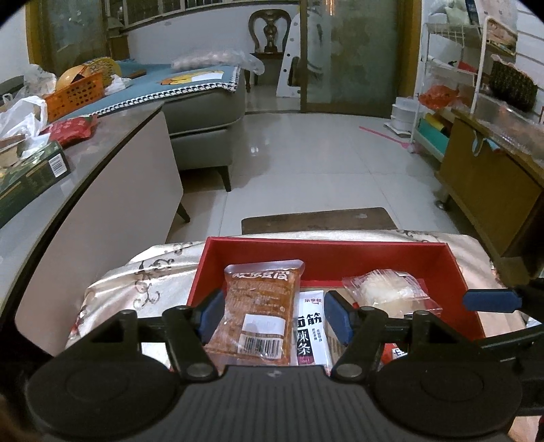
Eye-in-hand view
[request] camera to the surface at (327, 220) longer than camera to the surface at (392, 127)?
[reply] no
[request] How far into the scene is the pale patterned cloth near (143, 282), counting from the camera, in cm?
[reply] 29.7 cm
[request] Is the separation between the surface at (432, 263) and the camera under 47 cm?
[reply] yes
